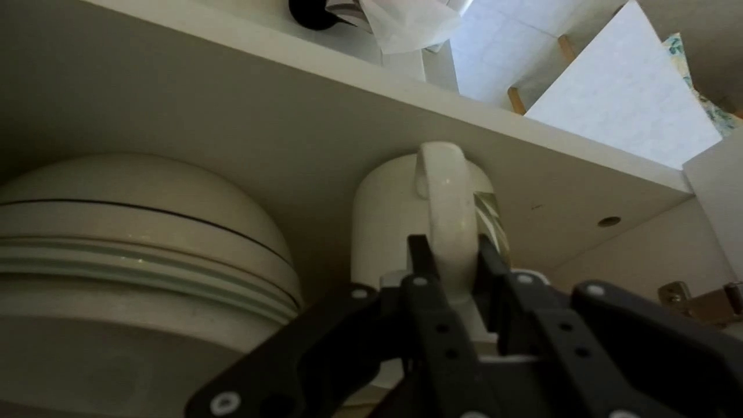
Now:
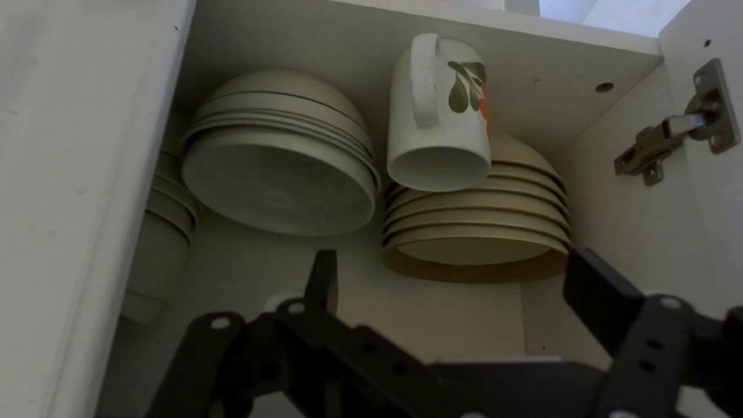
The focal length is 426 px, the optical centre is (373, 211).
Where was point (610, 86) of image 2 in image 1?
[616, 220]
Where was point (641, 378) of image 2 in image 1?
on the gripper
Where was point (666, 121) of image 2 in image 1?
[731, 287]
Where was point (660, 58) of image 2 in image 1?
[690, 196]
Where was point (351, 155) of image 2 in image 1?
[274, 321]
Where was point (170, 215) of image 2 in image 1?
out of view
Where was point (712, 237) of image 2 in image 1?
out of view
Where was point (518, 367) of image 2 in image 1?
on the gripper
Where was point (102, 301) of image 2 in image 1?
out of view
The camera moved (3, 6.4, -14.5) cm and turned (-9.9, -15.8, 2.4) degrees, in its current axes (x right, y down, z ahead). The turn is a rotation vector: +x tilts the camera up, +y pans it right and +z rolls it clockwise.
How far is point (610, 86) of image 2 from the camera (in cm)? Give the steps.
Match in image 1: (616, 220)
Lens distortion: small
With the camera's turn undone = (616, 220) rotated by (9.9, 15.8, -2.4) degrees = (811, 123)
Disparity in x = 811 − 610 = 201 px
Pixels from centre = 811 − 373 = 438 px
Depth = (focal length × move right − pixels from centre × move ahead) ÷ disparity = (426 × 3 − 438 × (-14.5)) ÷ 201 = (1278 − (-6351)) ÷ 201 = 7629 ÷ 201 = 38.0 cm
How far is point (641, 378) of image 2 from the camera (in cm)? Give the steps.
Match in image 1: it moves with the camera, so can't triangulate
Depth by eye ≈ 8.1 cm
